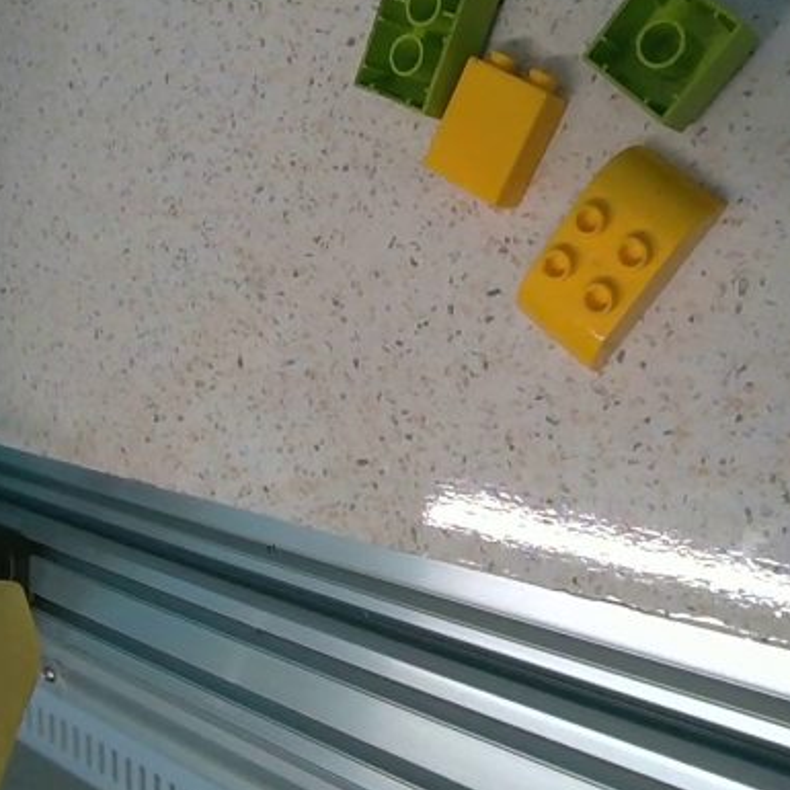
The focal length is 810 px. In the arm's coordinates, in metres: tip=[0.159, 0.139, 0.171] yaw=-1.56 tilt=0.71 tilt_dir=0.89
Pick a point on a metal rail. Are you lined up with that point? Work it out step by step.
Metal rail: pixel (376, 624)
Where the gripper would land if it went straight down: (745, 429)
Error right in the picture ≈ -0.138 m
Error up in the picture ≈ -0.089 m
Picture right, in the arm's axes = (cos(yaw), sin(yaw)) = (cos(-1.56), sin(-1.56)) = (0.011, -1.000)
Picture up, in the arm's axes = (-sin(yaw), cos(yaw)) = (1.000, 0.011)
Move = error right × picture right + error up × picture up = -0.138 × (0.011, -1.000) + (-0.089) × (1.000, 0.011) = (-0.091, 0.137) m
Goal = tip + move = (0.159, 0.139) + (-0.091, 0.137) = (0.068, 0.276) m
Length of the move = √((-0.091)² + 0.137²) = 0.164 m
Lined up (within 0.02 m)? 0.164 ≥ 0.02, so no
